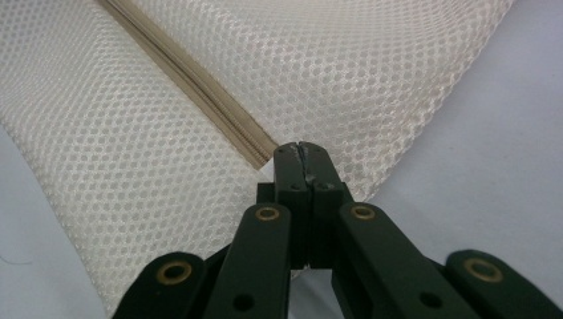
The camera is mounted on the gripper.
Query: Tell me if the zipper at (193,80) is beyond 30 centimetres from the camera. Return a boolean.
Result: False
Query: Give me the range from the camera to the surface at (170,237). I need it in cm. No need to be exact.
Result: Approximately 10 centimetres.
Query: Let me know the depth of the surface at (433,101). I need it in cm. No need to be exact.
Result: Approximately 10 centimetres.
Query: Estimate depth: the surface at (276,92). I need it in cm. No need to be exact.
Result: Approximately 11 centimetres.
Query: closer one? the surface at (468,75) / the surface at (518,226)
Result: The surface at (518,226).
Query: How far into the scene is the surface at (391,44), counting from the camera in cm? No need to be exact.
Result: Approximately 10 centimetres.
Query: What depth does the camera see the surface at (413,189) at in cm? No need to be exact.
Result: Approximately 11 centimetres.
